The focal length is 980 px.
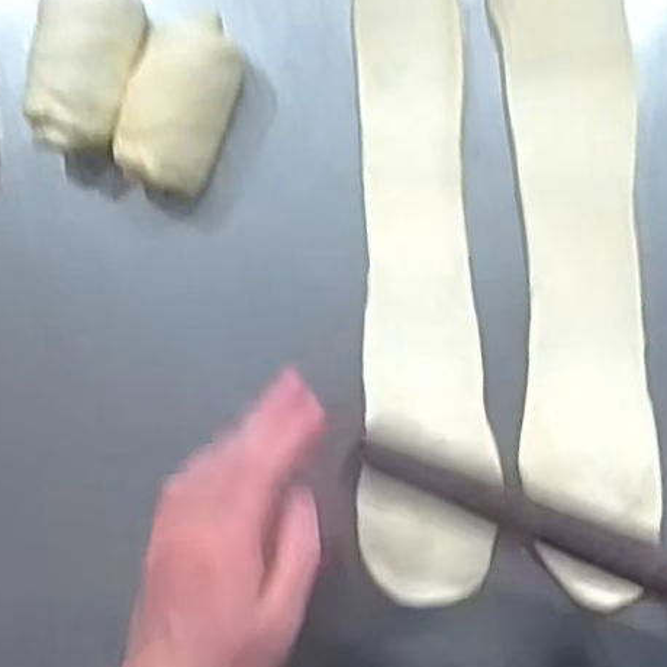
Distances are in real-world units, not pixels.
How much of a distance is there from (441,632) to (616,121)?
0.32 m

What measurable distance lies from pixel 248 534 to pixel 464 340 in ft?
0.61

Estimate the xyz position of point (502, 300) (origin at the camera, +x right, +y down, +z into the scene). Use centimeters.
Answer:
(9.7, -1.9, 55.6)

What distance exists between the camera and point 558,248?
55.5 centimetres

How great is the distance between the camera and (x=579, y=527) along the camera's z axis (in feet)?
1.50

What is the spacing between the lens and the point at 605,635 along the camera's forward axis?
56.8 cm

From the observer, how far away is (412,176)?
562mm

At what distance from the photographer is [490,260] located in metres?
0.56

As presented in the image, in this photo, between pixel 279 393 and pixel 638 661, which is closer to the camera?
pixel 279 393

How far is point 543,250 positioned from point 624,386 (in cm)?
9.1

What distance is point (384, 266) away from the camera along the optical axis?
56.2 centimetres

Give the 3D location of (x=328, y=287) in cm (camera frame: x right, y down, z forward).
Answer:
(-0.2, -2.6, 56.4)

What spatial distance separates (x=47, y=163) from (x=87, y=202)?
3.4cm

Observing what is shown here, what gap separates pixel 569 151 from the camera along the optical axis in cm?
55.5

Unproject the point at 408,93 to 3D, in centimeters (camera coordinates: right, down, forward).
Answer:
(4.3, -13.9, 56.2)

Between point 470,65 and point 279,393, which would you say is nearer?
point 279,393

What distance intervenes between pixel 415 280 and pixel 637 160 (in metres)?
0.15

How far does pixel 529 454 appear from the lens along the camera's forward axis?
546 millimetres

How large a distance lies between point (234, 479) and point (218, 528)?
0.88 inches

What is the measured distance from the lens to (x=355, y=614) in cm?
57.7

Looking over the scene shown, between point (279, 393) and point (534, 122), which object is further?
point (534, 122)
